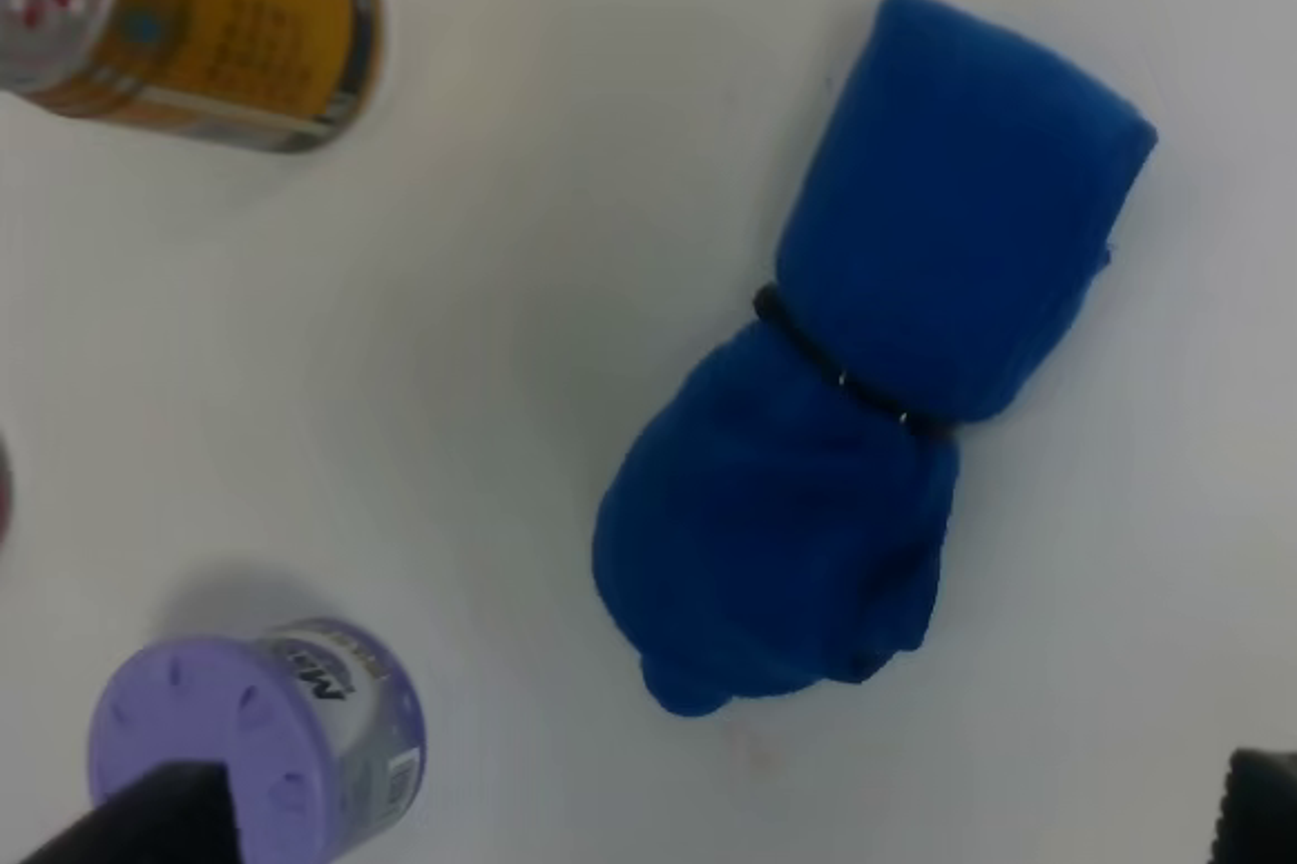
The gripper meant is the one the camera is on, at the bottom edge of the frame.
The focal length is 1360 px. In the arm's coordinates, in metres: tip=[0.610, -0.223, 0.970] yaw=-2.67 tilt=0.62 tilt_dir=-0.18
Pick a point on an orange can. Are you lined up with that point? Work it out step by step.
Orange can: pixel (239, 59)
Going straight down, the gripper lands at: (1155, 614)
Gap right in the picture ≈ -0.198 m
Gap up in the picture ≈ 0.127 m
Picture right, in the arm's axes = (cos(yaw), sin(yaw)) = (cos(-2.67), sin(-2.67)) = (-0.891, -0.454)
Picture up, in the arm's axes = (-sin(yaw), cos(yaw)) = (0.454, -0.891)
Move = gap right × picture right + gap up × picture up = -0.198 × (-0.891, -0.454) + 0.127 × (0.454, -0.891) = (0.234, -0.023) m
Target = tip + move = (0.610, -0.223) + (0.234, -0.023) = (0.844, -0.246) m
Distance to move = √(0.234² + (-0.023)²) = 0.235 m
Lined up (within 0.02 m)? 0.235 ≥ 0.02, so no
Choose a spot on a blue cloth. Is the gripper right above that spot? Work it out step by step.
Blue cloth: pixel (771, 528)
Going straight down, the gripper lands at: (1155, 614)
Gap right in the picture ≈ -0.064 m
Gap up in the picture ≈ 0.020 m
Picture right, in the arm's axes = (cos(yaw), sin(yaw)) = (cos(-2.67), sin(-2.67)) = (-0.891, -0.454)
Picture up, in the arm's axes = (-sin(yaw), cos(yaw)) = (0.454, -0.891)
Move = gap right × picture right + gap up × picture up = -0.064 × (-0.891, -0.454) + 0.020 × (0.454, -0.891) = (0.066, 0.011) m
Target = tip + move = (0.610, -0.223) + (0.066, 0.011) = (0.676, -0.212) m
Distance to move = √(0.066² + 0.011²) = 0.067 m
Lined up (within 0.02 m)? 0.067 ≥ 0.02, so no
